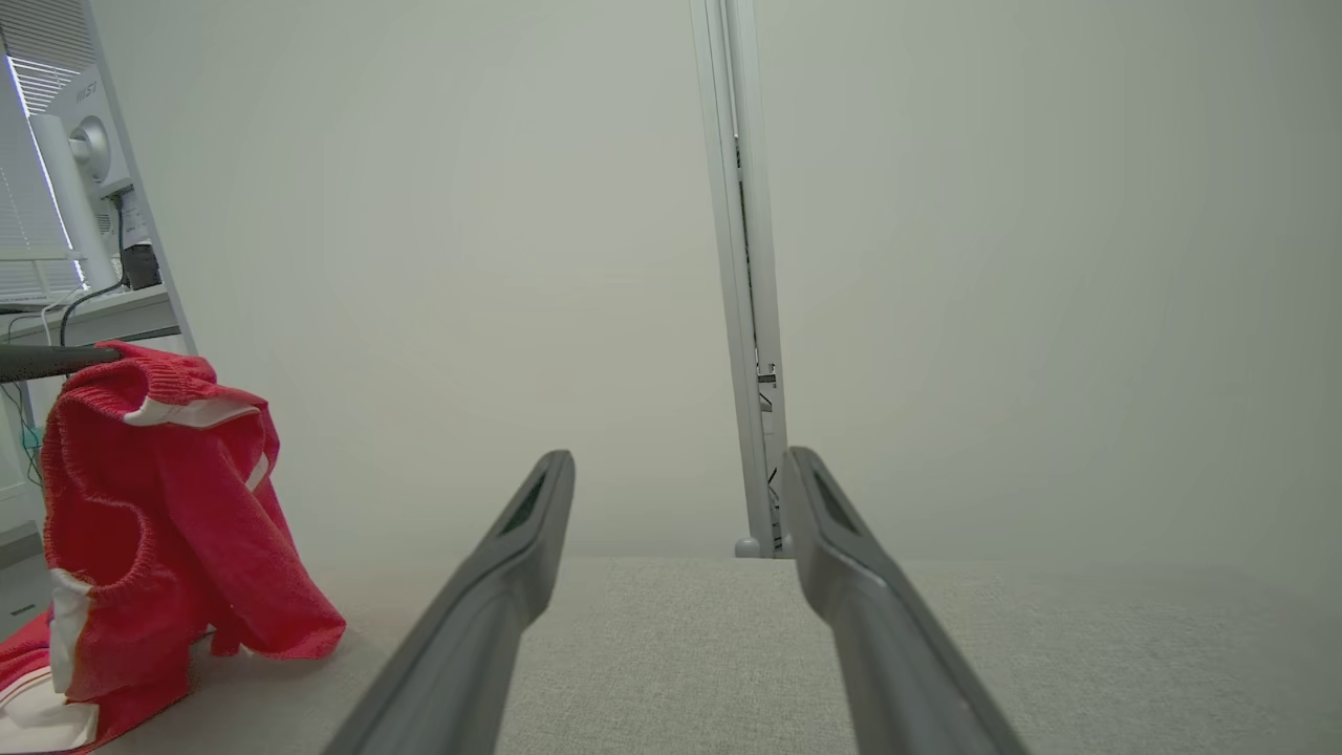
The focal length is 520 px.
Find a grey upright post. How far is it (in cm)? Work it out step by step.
Location: (734, 261)
Opposite edges: (721, 281), (775, 276)
Span in pixels = √((775 - 721)² + (281 - 276)²) = 54 px
True span ≈ 7.3 cm
Distance from the camera = focal length × true span / span in pixels = 520 × 7.3 / 54 = 70.3 cm
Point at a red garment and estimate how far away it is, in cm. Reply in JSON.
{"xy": [158, 493], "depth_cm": 33.6}
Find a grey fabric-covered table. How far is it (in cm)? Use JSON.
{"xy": [682, 650], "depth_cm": 36.6}
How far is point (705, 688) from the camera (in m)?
0.327
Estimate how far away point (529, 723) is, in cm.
31.6
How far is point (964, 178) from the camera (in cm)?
60.5
